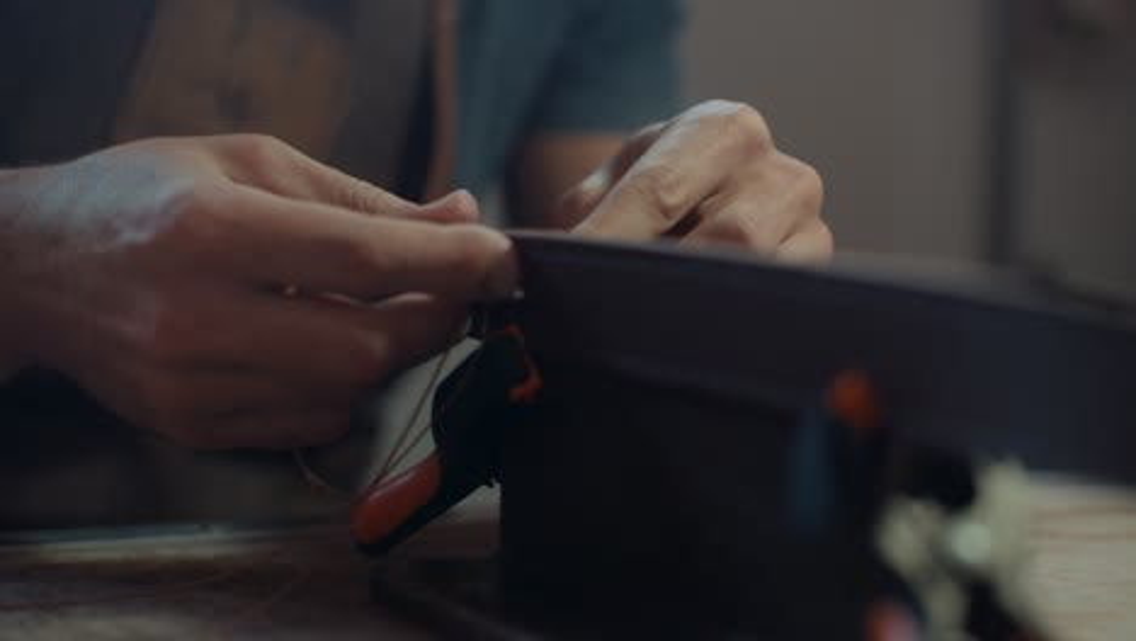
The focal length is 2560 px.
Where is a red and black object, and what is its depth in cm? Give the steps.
Pixel: (455, 440)
Endpoints: (372, 554), (523, 336)
Apparent span = √((523 - 372)² + (554 - 336)²) = 265 px
Actual span ≈ 8.3 cm
Distance = focal length × actual span / apparent span = 2560 × 8.3 / 265 = 80.2 cm
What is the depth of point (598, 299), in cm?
75.2
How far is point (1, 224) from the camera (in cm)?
91.8
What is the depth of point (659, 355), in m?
0.728
